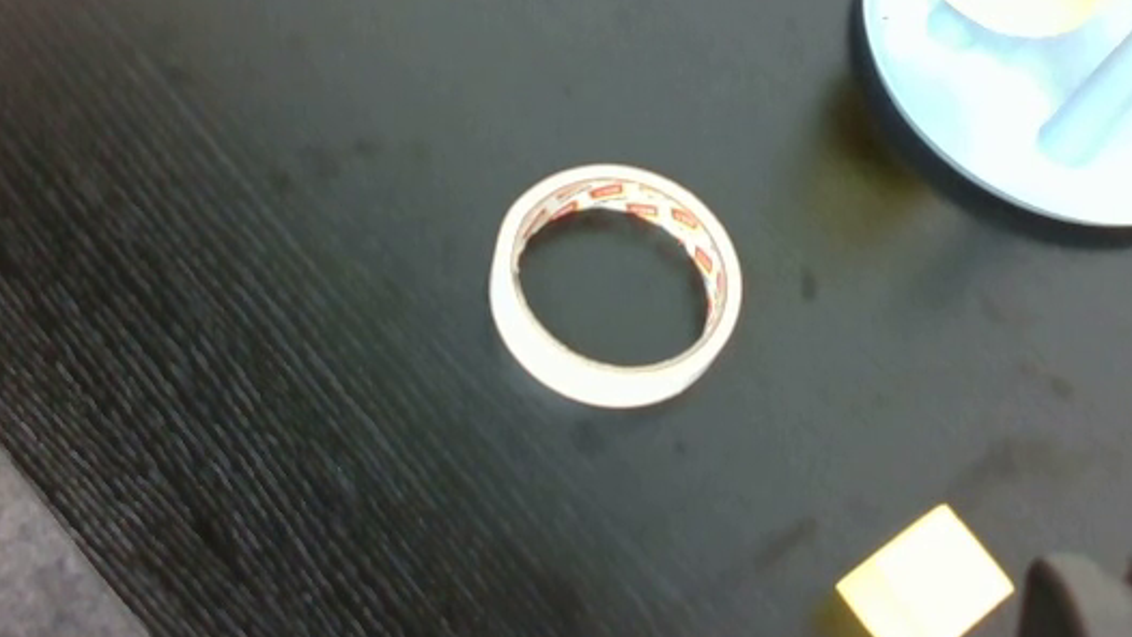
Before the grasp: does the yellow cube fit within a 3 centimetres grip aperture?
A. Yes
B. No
B. No
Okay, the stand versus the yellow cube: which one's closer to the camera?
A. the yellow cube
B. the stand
A. the yellow cube
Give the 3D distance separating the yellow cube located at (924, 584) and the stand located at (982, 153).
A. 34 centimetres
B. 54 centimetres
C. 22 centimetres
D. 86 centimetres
C. 22 centimetres
